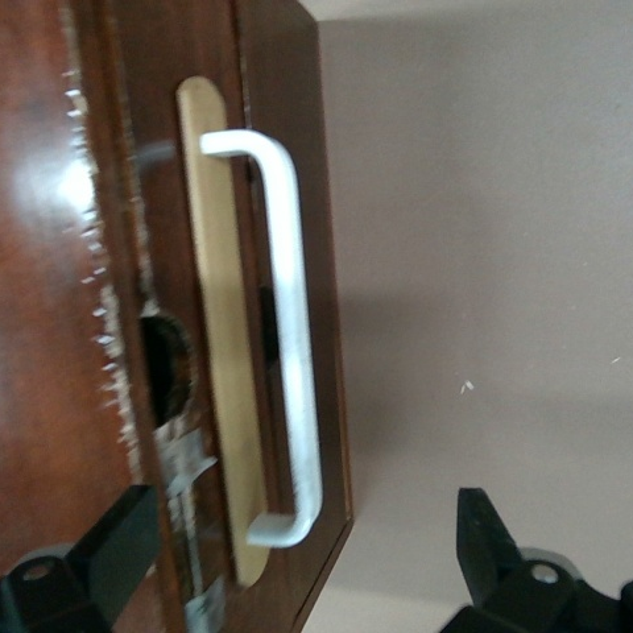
(1) From the fingertips, how would one move along the gripper's axes to arrive at the white handle seen at column 272, row 530, in centimeters?
Solution: 1.8 to the left, 2.9 down, 4.5 forward
